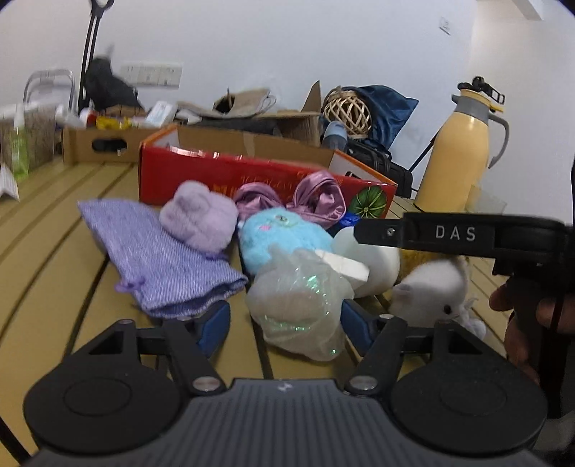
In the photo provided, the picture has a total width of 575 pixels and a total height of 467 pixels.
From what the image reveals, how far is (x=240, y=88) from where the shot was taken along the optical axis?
2.920 feet

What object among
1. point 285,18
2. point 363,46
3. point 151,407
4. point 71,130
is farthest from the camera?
point 363,46

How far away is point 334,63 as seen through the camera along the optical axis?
0.907 m

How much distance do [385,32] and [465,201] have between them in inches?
36.48

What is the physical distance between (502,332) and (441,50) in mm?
1412

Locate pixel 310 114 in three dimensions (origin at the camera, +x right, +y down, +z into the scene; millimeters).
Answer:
(58, -300, 589)

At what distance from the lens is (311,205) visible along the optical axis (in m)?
0.283

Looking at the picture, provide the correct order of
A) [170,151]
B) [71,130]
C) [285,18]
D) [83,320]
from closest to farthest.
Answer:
[83,320] → [170,151] → [71,130] → [285,18]

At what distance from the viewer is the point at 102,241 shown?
0.501 feet

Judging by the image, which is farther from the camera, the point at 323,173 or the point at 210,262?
the point at 323,173

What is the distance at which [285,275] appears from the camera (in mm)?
141

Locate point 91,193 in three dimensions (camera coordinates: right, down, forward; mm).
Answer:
(-250, -59, 275)

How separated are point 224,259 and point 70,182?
301 millimetres

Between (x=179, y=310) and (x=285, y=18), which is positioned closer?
(x=179, y=310)

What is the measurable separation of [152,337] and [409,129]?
1.355 metres

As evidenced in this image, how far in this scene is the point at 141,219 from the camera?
0.179m

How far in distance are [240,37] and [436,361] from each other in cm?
109.2

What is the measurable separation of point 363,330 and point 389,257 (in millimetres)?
93

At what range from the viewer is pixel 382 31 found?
858mm

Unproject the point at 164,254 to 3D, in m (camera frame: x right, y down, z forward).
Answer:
(-0.079, 0.010, 0.162)

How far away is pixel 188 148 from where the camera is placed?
0.449 meters

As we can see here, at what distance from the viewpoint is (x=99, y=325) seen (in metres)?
0.128
